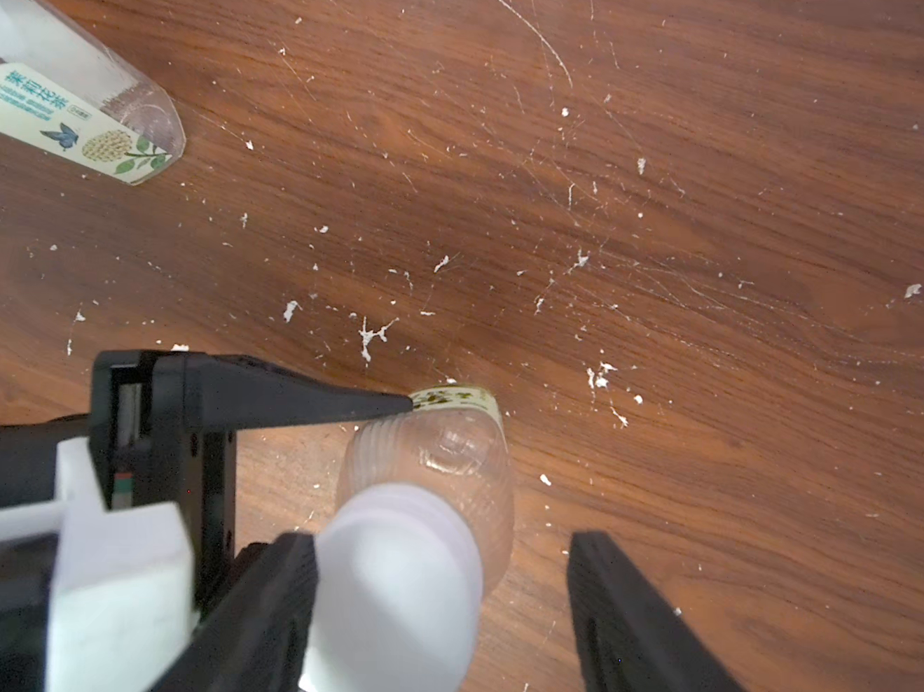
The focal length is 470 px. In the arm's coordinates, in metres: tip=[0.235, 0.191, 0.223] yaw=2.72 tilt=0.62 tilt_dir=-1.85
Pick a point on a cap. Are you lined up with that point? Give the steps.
Cap: pixel (398, 595)
Spot straight below the gripper: (457, 429)
Offset right in the picture ≈ -0.005 m
Offset up in the picture ≈ -0.008 m
Picture right, in the arm's axes = (cos(yaw), sin(yaw)) = (cos(2.72), sin(2.72)) = (-0.912, 0.409)
Picture up, in the arm's axes = (-sin(yaw), cos(yaw)) = (-0.409, -0.912)
Move = offset right * picture right + offset up * picture up = -0.005 * (-0.912, 0.409) + (-0.008) * (-0.409, -0.912) = (0.008, 0.005) m
Target = tip + move = (0.235, 0.191) + (0.008, 0.005) = (0.243, 0.196) m
Length of the move = sqrt(0.008^2 + 0.005^2) = 0.009 m
Lined up (within 0.02 m)? 0.009 < 0.02, so yes
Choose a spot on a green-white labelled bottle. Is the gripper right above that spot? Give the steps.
Green-white labelled bottle: pixel (18, 85)
Spot straight below the gripper: (457, 429)
Offset right in the picture ≈ -0.212 m
Offset up in the picture ≈ 0.163 m
Picture right, in the arm's axes = (cos(yaw), sin(yaw)) = (cos(2.72), sin(2.72)) = (-0.912, 0.409)
Picture up, in the arm's axes = (-sin(yaw), cos(yaw)) = (-0.409, -0.912)
Move = offset right * picture right + offset up * picture up = -0.212 * (-0.912, 0.409) + 0.163 * (-0.409, -0.912) = (0.127, -0.235) m
Target = tip + move = (0.235, 0.191) + (0.127, -0.235) = (0.362, -0.044) m
Length of the move = sqrt(0.127^2 + (-0.235)^2) = 0.267 m
Lined up (within 0.02 m)? 0.267 >= 0.02, so no
